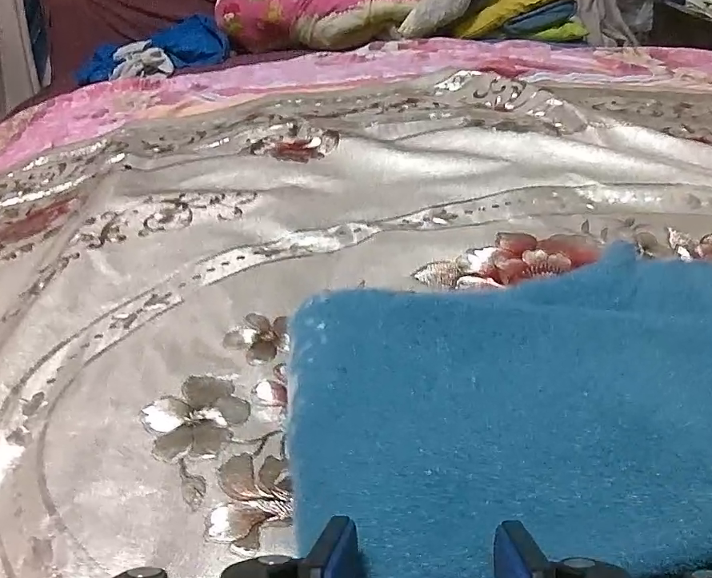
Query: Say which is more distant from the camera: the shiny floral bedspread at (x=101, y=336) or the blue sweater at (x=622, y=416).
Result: the shiny floral bedspread
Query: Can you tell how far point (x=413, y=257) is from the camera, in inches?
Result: approx. 14.6in
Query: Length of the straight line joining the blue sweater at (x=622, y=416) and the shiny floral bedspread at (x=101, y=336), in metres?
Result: approx. 0.272m
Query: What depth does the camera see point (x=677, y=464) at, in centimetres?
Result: approx. 17.9cm
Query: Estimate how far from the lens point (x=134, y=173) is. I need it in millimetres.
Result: approx. 537mm
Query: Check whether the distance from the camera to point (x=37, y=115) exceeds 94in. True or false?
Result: false
